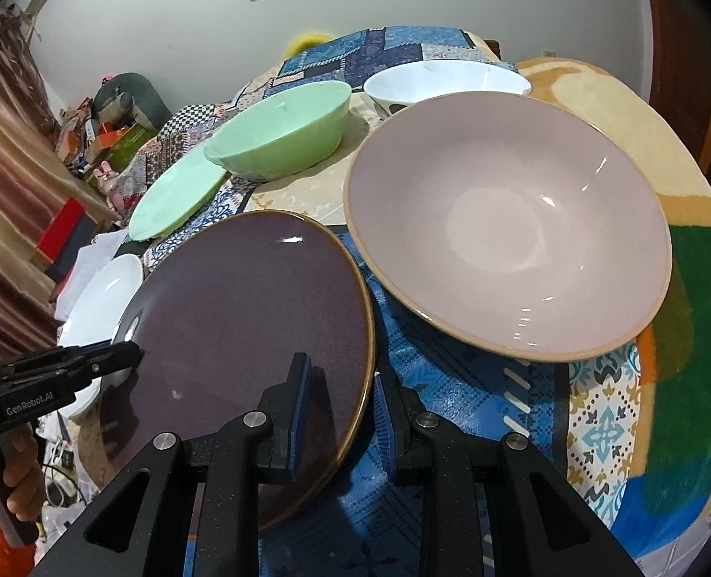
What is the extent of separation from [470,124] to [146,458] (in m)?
0.208

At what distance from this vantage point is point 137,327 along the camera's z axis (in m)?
0.174

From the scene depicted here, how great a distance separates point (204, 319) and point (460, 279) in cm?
14.7

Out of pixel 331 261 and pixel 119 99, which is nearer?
pixel 331 261

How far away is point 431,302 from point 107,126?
190.0cm

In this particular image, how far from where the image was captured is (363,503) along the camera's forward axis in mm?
93

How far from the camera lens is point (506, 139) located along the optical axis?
0.143m

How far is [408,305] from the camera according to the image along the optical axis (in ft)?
0.301

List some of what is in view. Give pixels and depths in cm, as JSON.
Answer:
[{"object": "patchwork cloth", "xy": [465, 406], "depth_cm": 10.4}]

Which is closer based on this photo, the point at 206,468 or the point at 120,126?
the point at 206,468

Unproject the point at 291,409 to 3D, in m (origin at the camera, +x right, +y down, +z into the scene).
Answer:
(-0.019, 0.036, 0.082)

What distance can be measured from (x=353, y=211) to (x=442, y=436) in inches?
3.51

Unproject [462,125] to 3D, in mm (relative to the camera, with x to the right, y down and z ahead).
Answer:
(64, -95, 146)

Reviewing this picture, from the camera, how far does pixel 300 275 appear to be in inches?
6.00

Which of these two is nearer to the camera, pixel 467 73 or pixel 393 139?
pixel 393 139

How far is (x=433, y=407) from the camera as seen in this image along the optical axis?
0.108m

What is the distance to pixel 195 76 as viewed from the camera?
1.134 metres

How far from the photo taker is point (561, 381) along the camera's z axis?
0.319 ft
